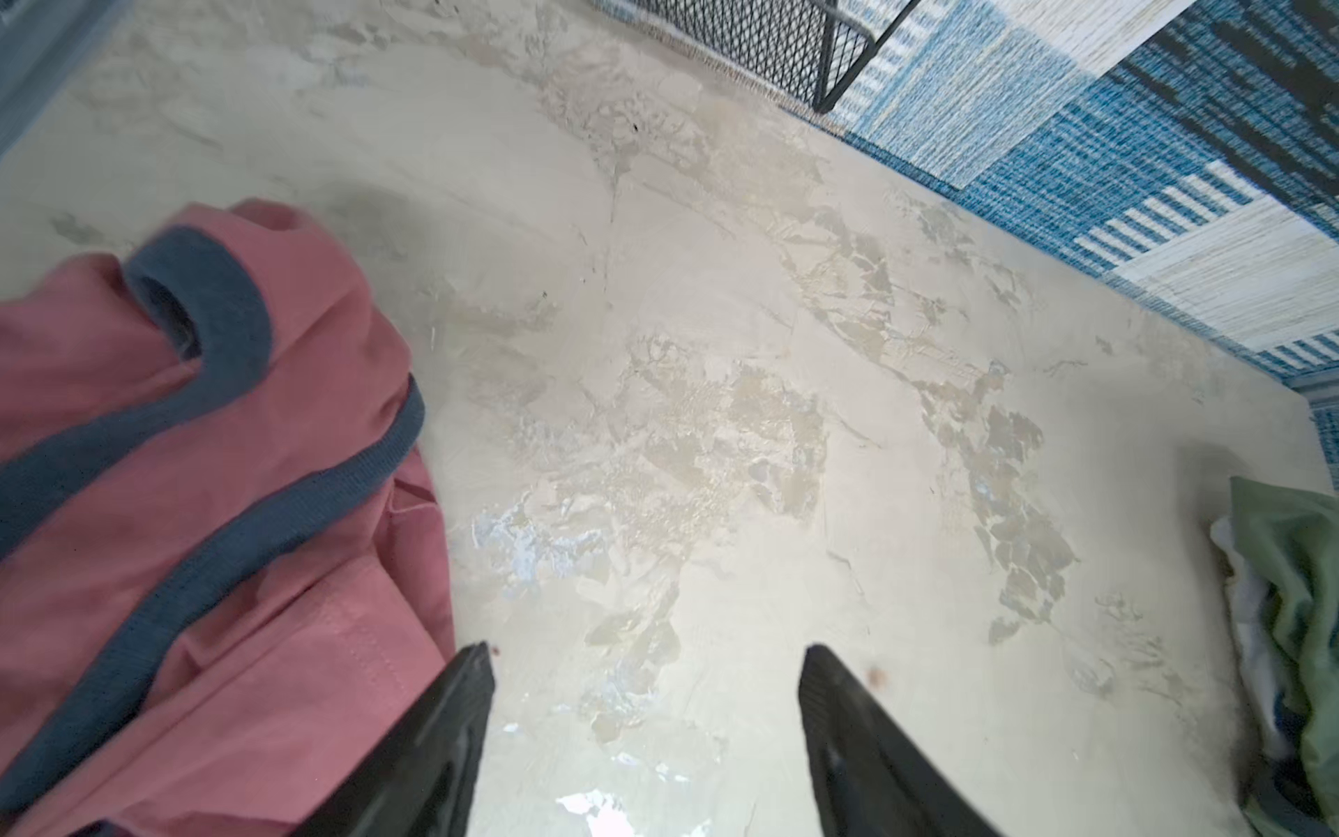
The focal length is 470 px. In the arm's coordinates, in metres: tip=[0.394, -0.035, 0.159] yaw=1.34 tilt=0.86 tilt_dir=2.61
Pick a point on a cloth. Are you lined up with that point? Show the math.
Cloth: at (225, 582)
Spot straight below the gripper: (540, 625)
Offset right in the image ≈ -0.109 m
Offset up in the image ≈ 0.018 m
Image right, in the arm's axes = (cos(yaw), sin(yaw)) = (cos(1.34), sin(1.34)) = (0.229, 0.973)
Image up, in the arm's axes = (-sin(yaw), cos(yaw)) = (-0.973, 0.229)
Move = offset right · image right + offset up · image up = -0.109 · (0.229, 0.973) + 0.018 · (-0.973, 0.229) = (-0.042, -0.102) m
Target = tip + move = (0.394, -0.035) + (-0.042, -0.102) = (0.352, -0.137) m
Length of the move = √((-0.042)² + (-0.102)²) = 0.110 m
Lined up (within 0.02 m)? 0.110 ≥ 0.02, so no
